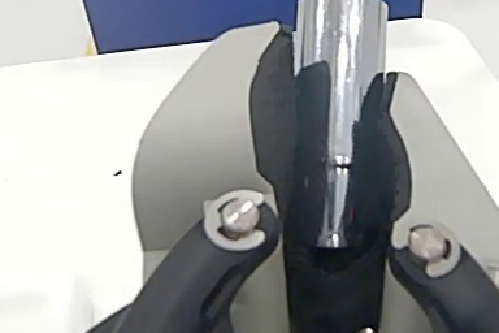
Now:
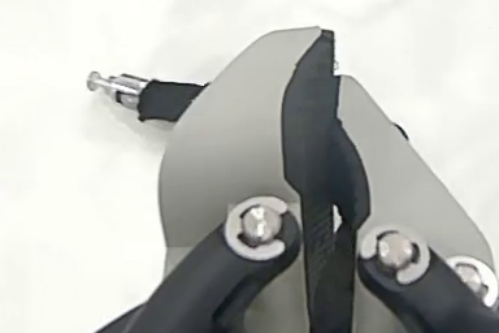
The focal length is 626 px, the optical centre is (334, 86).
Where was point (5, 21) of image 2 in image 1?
hidden
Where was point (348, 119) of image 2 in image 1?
moved
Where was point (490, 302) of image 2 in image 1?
on the gripper
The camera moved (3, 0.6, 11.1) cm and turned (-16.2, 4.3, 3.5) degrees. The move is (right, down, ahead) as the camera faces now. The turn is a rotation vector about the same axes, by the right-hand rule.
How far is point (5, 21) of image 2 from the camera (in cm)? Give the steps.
Match in image 1: hidden, so can't triangulate
Depth ≈ 37.0 cm
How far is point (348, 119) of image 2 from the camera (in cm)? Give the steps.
Match in image 1: it moved, so can't triangulate
Depth ≈ 11.8 cm
